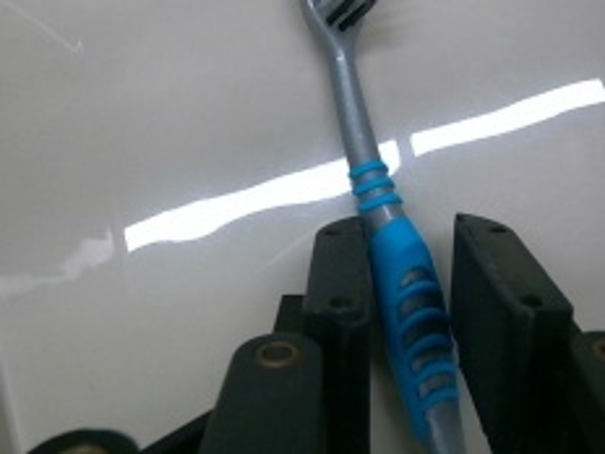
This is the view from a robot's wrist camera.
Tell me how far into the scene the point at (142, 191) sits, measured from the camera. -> 12.6 centimeters.
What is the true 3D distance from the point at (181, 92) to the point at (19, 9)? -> 4.3 centimeters.
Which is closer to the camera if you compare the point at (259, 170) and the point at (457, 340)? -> The point at (457, 340).
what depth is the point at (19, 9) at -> 13.5 centimeters.
